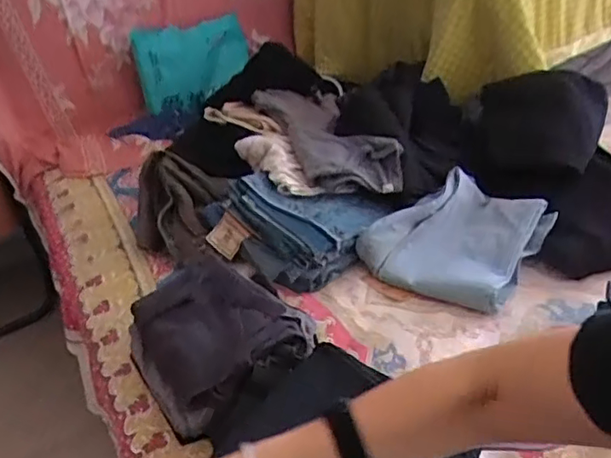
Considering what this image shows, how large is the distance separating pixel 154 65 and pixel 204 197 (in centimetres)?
62.0

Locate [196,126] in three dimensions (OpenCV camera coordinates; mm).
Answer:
(-296, -279, 1533)

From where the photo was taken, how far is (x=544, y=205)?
94.4 cm

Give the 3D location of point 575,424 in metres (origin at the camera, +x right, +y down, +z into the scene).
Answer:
(0.188, 0.136, 0.392)

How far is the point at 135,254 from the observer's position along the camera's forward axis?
103.0 cm

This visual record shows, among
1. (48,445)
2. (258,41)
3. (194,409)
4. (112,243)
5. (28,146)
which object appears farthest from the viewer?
(258,41)

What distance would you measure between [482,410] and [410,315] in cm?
44.9

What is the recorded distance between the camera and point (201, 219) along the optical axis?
3.326 ft

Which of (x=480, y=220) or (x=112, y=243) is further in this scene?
(x=112, y=243)

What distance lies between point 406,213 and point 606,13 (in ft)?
2.32

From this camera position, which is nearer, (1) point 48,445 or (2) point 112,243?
(2) point 112,243

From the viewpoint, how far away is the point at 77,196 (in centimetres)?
124.5

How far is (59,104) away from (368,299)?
103.7 cm

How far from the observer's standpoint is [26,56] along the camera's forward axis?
4.678ft

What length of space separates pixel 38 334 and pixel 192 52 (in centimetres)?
88.2

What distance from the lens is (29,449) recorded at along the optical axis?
1.27 metres

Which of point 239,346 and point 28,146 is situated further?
point 28,146

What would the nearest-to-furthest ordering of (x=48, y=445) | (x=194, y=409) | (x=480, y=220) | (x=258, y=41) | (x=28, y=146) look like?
(x=194, y=409)
(x=480, y=220)
(x=48, y=445)
(x=28, y=146)
(x=258, y=41)

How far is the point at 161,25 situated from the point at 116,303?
89.5 cm

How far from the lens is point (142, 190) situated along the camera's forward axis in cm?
103.3

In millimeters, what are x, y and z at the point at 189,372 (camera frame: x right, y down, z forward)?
(-146, 181, 710)

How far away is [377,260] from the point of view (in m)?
0.93

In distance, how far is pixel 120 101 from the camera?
150.9cm
